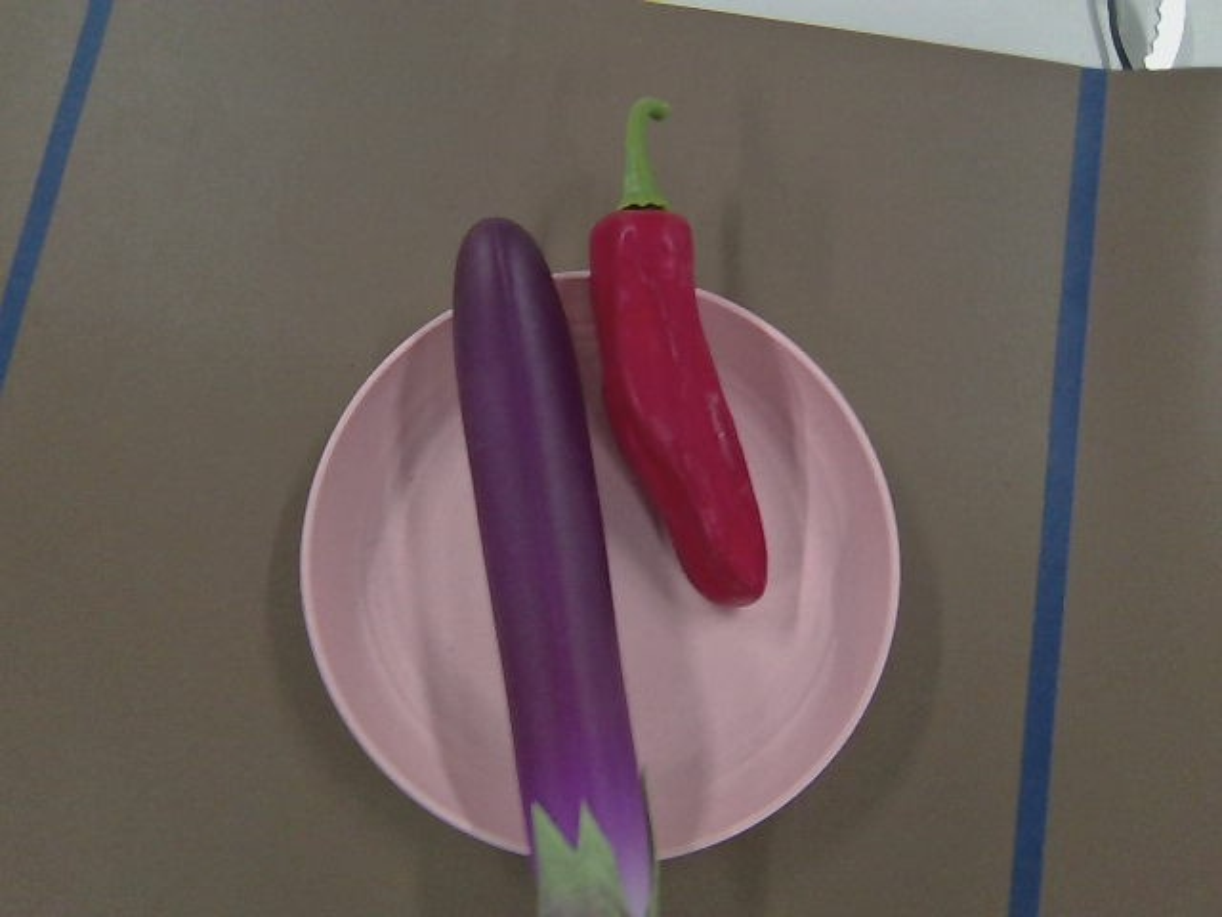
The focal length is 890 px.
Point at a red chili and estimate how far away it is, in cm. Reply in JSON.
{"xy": [678, 440], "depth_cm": 29.7}
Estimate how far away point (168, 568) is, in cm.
33.9
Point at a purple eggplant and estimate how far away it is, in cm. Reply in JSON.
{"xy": [547, 574], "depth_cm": 27.5}
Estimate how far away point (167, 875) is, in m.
0.320
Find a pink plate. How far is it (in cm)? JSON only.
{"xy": [766, 726], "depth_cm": 31.2}
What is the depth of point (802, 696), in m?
0.313
